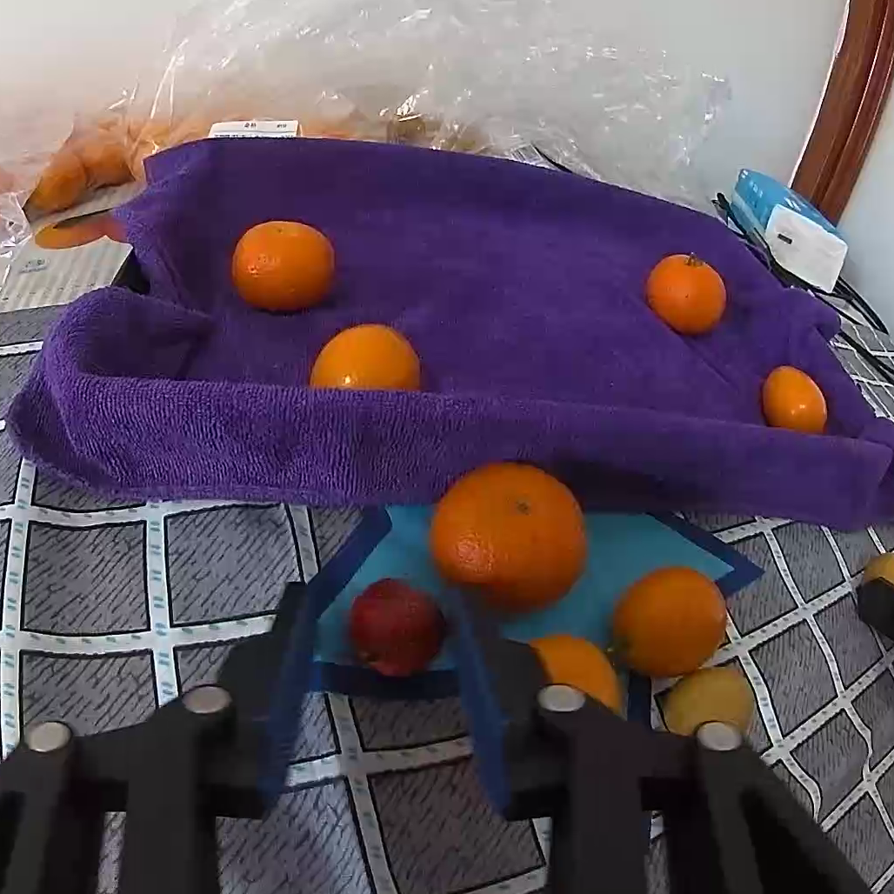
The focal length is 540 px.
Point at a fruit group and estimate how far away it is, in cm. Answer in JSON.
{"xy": [509, 535], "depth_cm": 12.2}
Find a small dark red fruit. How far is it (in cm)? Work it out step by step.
Position in the image: (392, 621)
Edge pixels: (351, 606), (438, 651)
Size in the image = √((438 − 351)² + (651 − 606)²) = 98 px
Real size ≈ 2.2 cm
Depth = focal length × real size ÷ size in the image = 540 × 2.2 ÷ 98 = 12.1 cm
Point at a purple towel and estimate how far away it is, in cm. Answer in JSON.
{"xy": [513, 272], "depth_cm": 24.0}
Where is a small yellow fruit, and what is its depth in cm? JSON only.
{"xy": [717, 692], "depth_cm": 10.9}
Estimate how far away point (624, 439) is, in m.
0.140
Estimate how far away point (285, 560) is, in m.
0.138
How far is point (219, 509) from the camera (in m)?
0.145
